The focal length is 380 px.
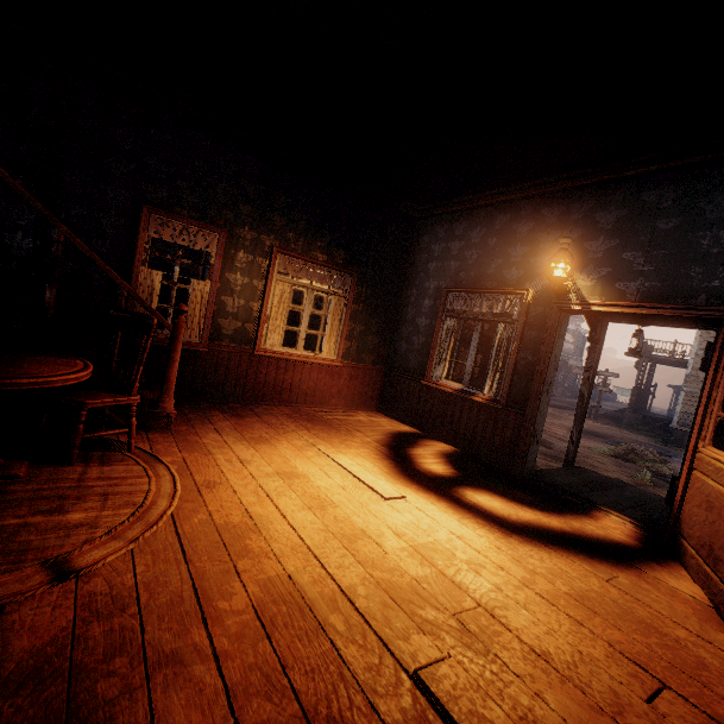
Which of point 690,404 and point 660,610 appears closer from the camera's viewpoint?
point 660,610

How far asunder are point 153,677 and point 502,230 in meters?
6.00

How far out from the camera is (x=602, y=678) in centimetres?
189

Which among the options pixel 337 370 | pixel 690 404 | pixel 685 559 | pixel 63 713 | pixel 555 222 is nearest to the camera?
pixel 63 713

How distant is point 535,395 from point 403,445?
5.98ft

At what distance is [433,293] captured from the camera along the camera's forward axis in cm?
666

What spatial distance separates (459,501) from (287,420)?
2.70 meters

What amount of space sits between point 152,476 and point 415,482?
2484mm

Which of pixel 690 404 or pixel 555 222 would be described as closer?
pixel 555 222

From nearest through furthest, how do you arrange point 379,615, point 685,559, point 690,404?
point 379,615
point 685,559
point 690,404

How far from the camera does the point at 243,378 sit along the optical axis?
19.1ft

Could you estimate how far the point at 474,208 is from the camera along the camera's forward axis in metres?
6.11

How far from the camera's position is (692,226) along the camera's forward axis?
3.84 m

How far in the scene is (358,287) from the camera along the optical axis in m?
6.74

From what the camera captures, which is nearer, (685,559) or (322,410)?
(685,559)

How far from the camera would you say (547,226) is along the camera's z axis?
509 cm

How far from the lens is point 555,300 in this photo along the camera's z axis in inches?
189

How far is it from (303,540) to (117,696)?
4.23 ft

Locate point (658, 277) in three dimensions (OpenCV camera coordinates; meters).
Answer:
(3.12, -0.89, 4.03)

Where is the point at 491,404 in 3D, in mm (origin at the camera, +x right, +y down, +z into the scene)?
(1796, 596, 5301)

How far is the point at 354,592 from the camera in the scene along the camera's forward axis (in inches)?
84.3

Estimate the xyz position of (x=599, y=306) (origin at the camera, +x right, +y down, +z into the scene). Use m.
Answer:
(2.72, -0.64, 4.37)

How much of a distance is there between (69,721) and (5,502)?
5.20ft
